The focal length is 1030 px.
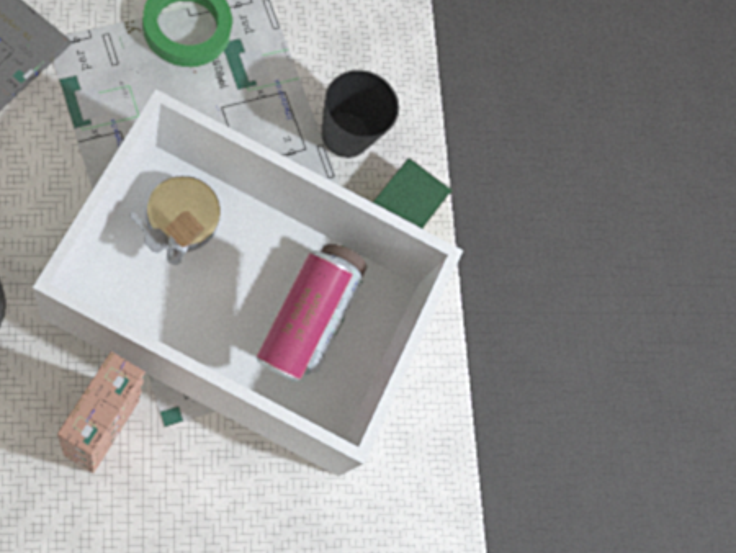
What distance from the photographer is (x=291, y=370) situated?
42.03 inches

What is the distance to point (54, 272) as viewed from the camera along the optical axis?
1022 mm

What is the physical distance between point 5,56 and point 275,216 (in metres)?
0.376

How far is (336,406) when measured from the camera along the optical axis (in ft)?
3.851

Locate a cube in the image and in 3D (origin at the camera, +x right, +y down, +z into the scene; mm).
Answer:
[185, 229], at (-198, -51, 1101)

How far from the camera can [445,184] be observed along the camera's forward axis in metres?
1.295

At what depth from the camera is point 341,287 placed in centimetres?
107.9

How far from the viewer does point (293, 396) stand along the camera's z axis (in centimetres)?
116.5

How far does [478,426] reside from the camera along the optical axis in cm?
191.8

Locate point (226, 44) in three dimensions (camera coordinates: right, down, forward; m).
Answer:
(-0.176, -0.290, 1.270)

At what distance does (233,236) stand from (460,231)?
890 millimetres

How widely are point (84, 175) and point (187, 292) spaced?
0.187 meters

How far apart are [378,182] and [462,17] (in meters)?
1.011

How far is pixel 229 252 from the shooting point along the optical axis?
1.196 meters

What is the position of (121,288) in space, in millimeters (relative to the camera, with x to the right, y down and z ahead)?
(-281, 14, 1153)
